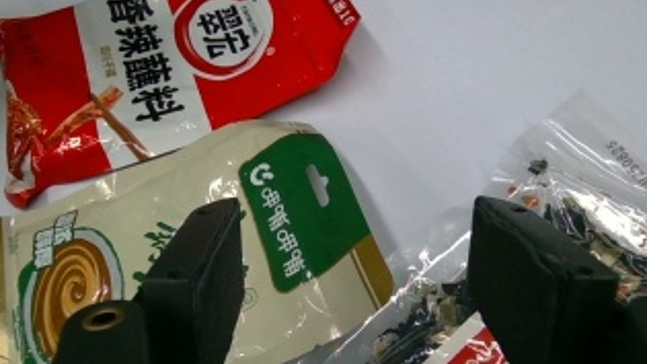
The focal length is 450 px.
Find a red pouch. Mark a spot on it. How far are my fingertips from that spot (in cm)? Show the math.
Where the fingertips would meet: pixel (353, 223), depth ≈ 11.2 cm
Red pouch: pixel (169, 58), depth ≈ 27.4 cm
Forward = object depth - fingertip depth = 27.4 - 11.2 = 16.2 cm
Right of the fingertips ≈ -10.0 cm
Down from the fingertips ≈ -9.2 cm
Distance = √(forward² + right² + down²) = √(16.2² + (-10.0)² + (-9.2)²) = 21.1 cm
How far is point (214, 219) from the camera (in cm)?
8.9
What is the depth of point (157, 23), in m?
0.289
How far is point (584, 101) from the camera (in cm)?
23.2
